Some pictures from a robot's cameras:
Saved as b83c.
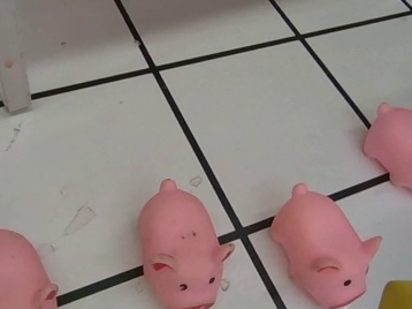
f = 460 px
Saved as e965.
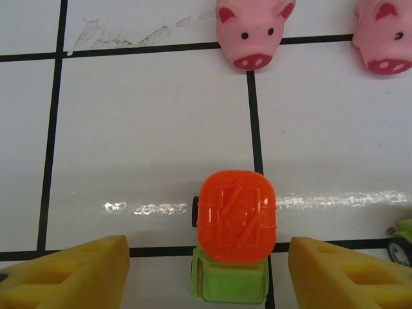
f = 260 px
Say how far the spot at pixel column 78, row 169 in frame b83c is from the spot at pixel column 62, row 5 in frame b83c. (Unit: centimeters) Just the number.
11.1
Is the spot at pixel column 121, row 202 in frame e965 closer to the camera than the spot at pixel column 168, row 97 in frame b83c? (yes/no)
yes
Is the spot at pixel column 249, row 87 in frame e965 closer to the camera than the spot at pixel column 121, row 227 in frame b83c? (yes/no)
yes
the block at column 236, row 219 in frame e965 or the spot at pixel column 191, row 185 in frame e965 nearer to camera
block at column 236, row 219 in frame e965
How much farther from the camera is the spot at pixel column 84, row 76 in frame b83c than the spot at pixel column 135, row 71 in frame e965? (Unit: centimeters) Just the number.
10.3
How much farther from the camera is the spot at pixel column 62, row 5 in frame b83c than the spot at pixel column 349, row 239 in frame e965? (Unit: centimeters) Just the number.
14.9
